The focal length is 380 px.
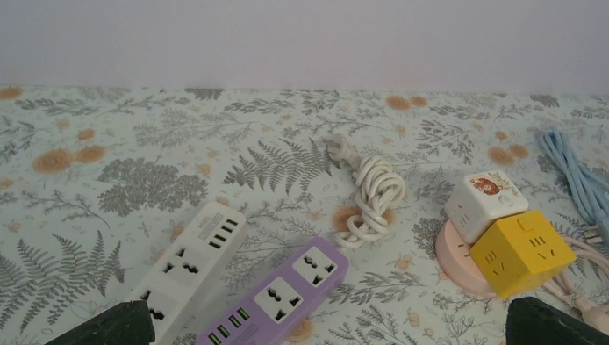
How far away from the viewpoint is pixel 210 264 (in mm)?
363

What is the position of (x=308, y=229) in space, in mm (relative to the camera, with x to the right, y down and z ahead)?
(5, 66, 439)

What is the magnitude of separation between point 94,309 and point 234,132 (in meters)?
0.28

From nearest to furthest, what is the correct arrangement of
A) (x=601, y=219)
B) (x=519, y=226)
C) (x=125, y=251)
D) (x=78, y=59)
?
(x=519, y=226)
(x=125, y=251)
(x=601, y=219)
(x=78, y=59)

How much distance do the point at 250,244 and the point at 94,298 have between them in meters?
0.15

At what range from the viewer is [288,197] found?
0.47 metres

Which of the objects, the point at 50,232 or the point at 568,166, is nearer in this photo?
the point at 50,232

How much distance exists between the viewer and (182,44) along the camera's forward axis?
53.7cm

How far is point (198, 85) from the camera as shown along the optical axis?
1.941ft

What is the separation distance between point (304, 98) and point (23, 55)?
1.268ft

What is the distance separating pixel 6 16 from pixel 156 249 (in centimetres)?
35.2

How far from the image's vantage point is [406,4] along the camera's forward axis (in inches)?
20.97

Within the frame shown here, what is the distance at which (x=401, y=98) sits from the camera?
2.093 ft

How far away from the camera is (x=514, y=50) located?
2.020 feet

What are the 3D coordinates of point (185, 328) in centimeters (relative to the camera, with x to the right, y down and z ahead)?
(-11.0, 14.4, 35.0)

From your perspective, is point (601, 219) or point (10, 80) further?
point (10, 80)

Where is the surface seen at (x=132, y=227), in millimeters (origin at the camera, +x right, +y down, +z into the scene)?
(-187, 60, 416)

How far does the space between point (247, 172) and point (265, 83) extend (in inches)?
7.12

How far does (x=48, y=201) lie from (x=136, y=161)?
4.02 inches

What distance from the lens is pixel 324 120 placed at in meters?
0.57

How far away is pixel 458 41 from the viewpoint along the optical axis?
590mm

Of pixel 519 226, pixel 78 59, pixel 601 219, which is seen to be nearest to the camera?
pixel 519 226

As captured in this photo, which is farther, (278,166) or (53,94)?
(53,94)
